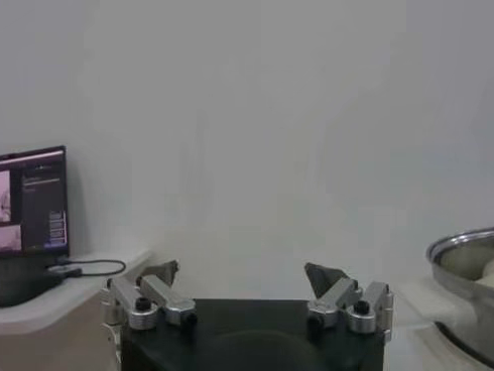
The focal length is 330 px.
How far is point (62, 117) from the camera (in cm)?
75.9
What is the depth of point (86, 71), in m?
0.743
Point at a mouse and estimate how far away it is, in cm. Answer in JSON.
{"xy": [14, 290], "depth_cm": 46.9}
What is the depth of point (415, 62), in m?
0.616
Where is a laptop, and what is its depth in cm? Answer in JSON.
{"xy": [3, 193], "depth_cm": 74.5}
